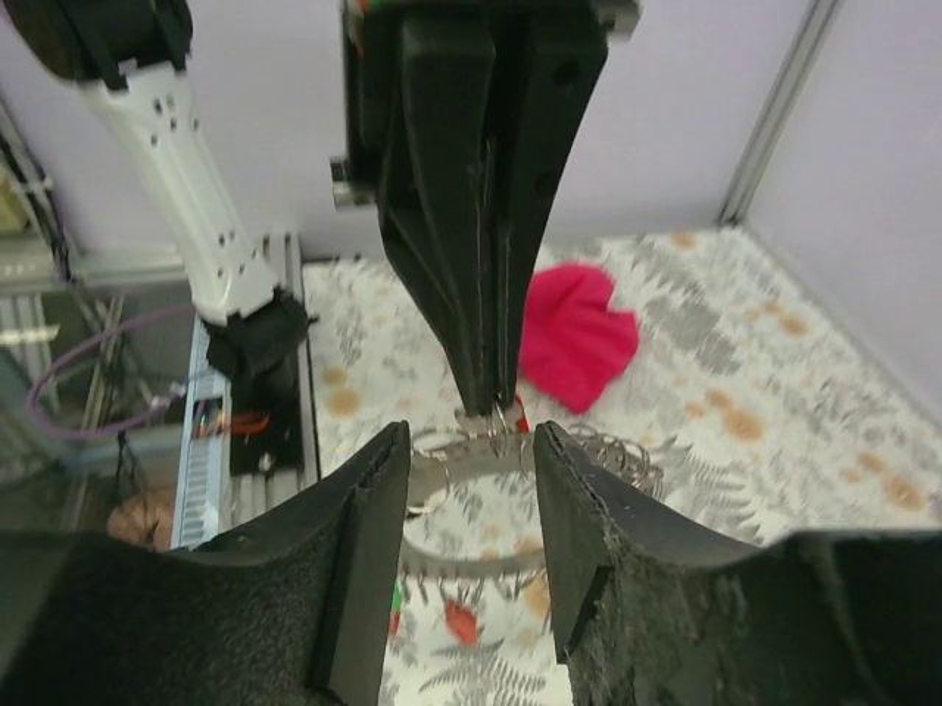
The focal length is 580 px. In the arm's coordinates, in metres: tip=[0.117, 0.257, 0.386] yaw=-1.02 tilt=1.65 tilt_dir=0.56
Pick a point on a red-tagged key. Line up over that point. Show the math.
Red-tagged key: pixel (461, 619)
Going straight down, the gripper lands: below the image
Error right in the image: about 0.010 m
Error up in the image: about 0.091 m
Image right, in the arm's axes = (cos(yaw), sin(yaw)) = (cos(-1.02), sin(-1.02)) = (0.523, -0.852)
Image up, in the arm's axes = (-sin(yaw), cos(yaw)) = (0.852, 0.523)
Move = error right * image right + error up * image up = 0.010 * (0.523, -0.852) + 0.091 * (0.852, 0.523) = (0.083, 0.039) m
New position = tip + move = (0.117, 0.257) + (0.083, 0.039) = (0.200, 0.296) m
Length of the move = sqrt(0.083^2 + 0.039^2) = 0.092 m
Lined up already (within 0.02 m)? 0.092 >= 0.02, so no
